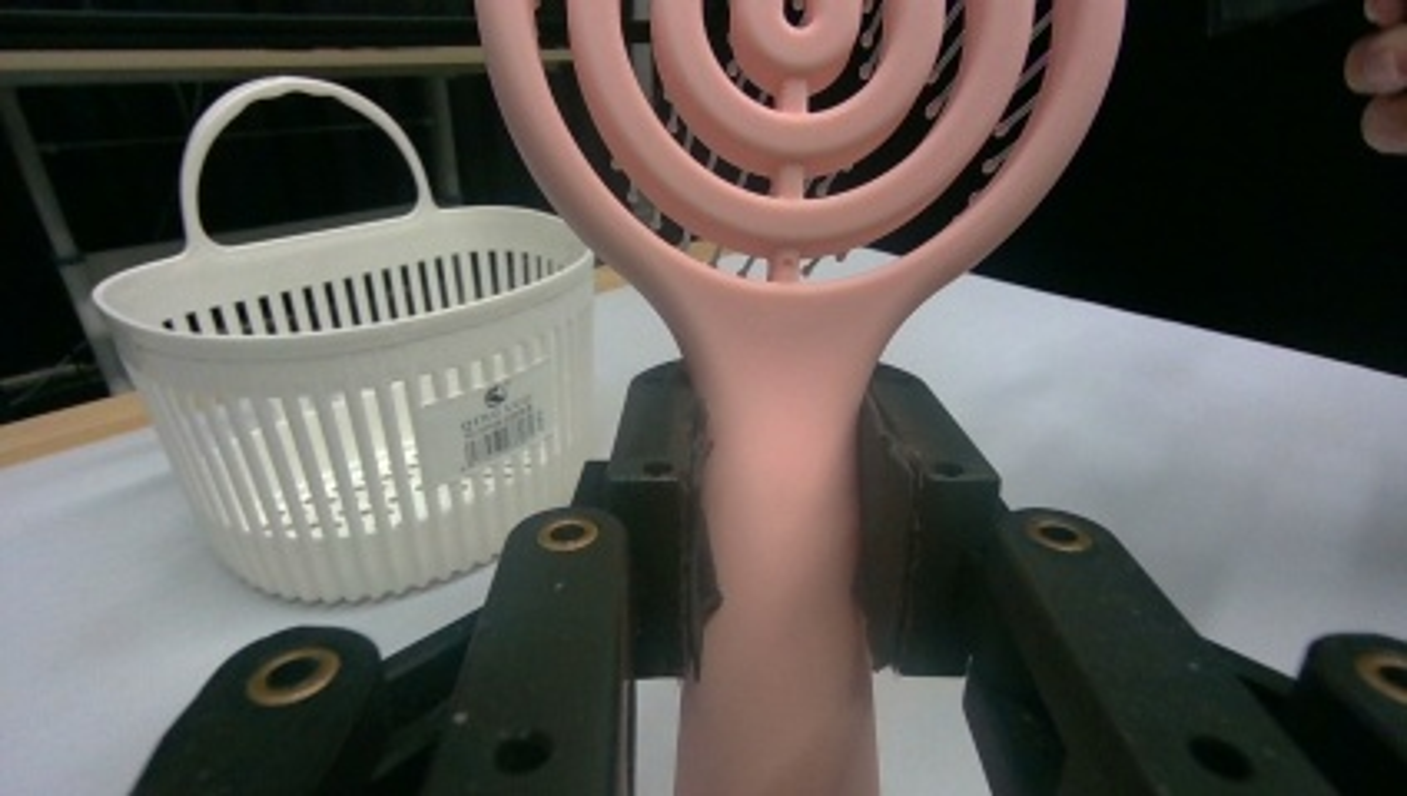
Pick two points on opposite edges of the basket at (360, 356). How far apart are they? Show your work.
Actual span ~ 16.2 cm
Edges: (226, 560), (446, 209)
Span in pixels = sqrt((446 - 226)**2 + (560 - 209)**2) = 414 px
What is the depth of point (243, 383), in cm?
19.5
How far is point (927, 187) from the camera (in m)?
0.075
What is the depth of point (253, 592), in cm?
24.8
